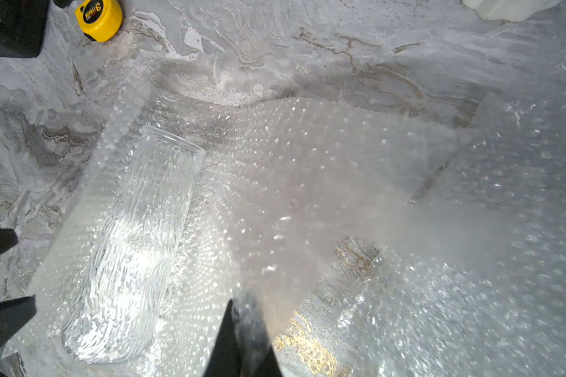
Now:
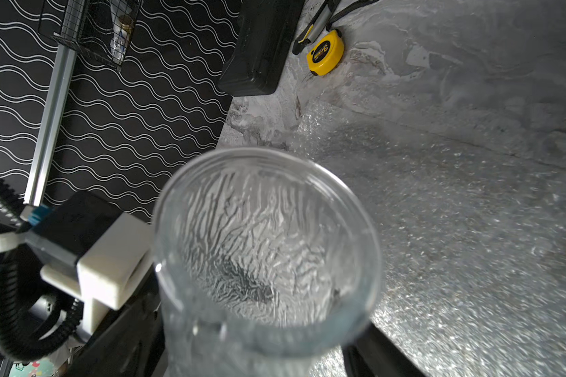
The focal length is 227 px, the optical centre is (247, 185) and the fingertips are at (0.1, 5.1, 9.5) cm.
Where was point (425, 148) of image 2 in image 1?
[210, 126]
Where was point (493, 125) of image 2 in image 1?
[249, 106]
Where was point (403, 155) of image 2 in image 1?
[194, 134]
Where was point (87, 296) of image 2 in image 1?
out of view
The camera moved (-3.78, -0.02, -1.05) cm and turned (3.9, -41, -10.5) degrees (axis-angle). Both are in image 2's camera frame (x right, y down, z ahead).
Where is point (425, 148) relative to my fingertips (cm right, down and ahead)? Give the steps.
Same point in image 1: (210, 126)
Lens distortion: small, but non-square pixels can throw off triangulation
Depth ≈ 24.4 cm
Right of the camera ≈ 19.2 cm
Down from the camera ≈ -3.7 cm
From the fingertips = (right, down, depth) − fingertips = (19.2, -3.7, 24.4) − (0.1, 5.1, 9.5) = (19.1, -8.8, 14.9) cm
Would the fingertips close on that exact spot? no
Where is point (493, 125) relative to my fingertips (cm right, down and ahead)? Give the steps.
Same point in image 1: (249, 106)
Lens distortion: small, but non-square pixels can throw off triangulation
Depth ≈ 20.4 cm
Right of the camera ≈ 22.2 cm
Down from the camera ≈ -5.0 cm
From the fingertips = (right, down, depth) − fingertips = (22.2, -5.0, 20.4) − (0.1, 5.1, 9.5) = (22.1, -10.1, 10.9) cm
Would the fingertips close on that exact spot? no
